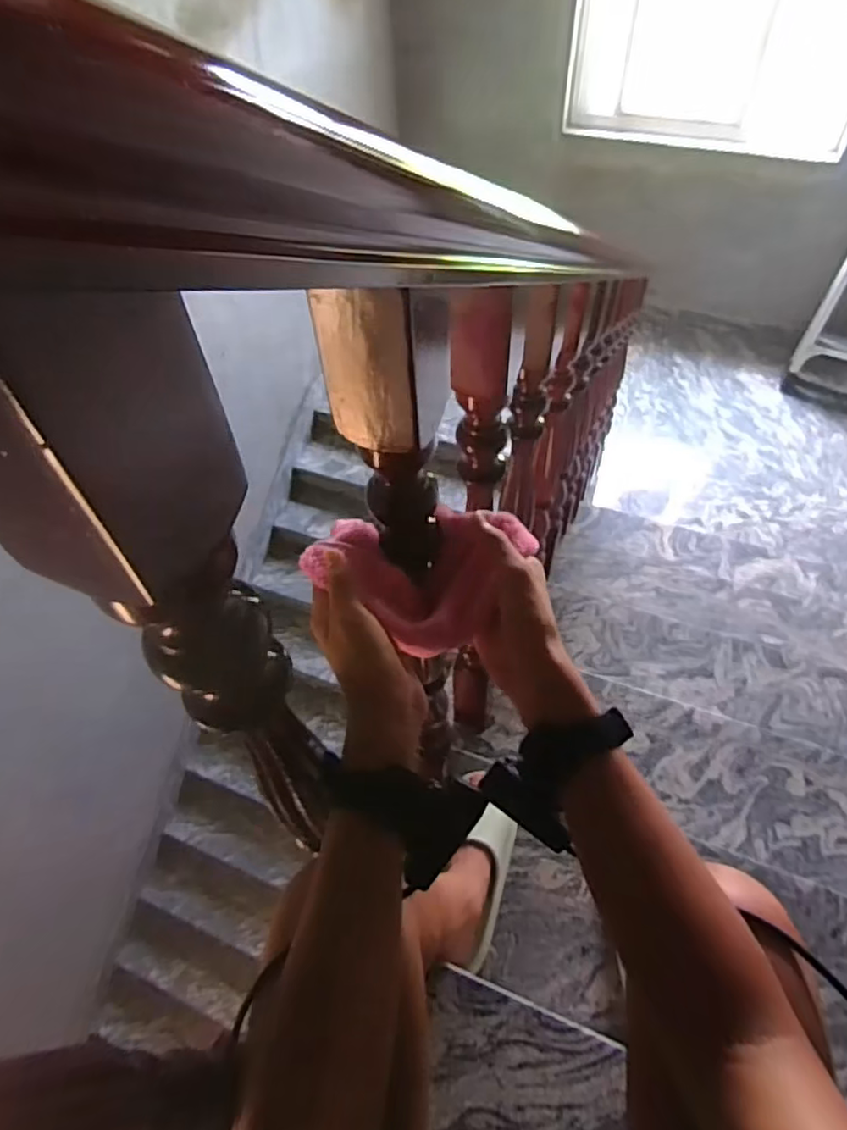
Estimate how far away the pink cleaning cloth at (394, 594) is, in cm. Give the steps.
Edges: (300, 556), (534, 556)
Physical size ≈ 17.2 cm
Apparent size = 534 − 300 = 234 px
Focal length ≈ 630 px
Distance from the camera = focal length × physical size ÷ apparent size = 630 × 17.2 ÷ 234 = 46.3 cm
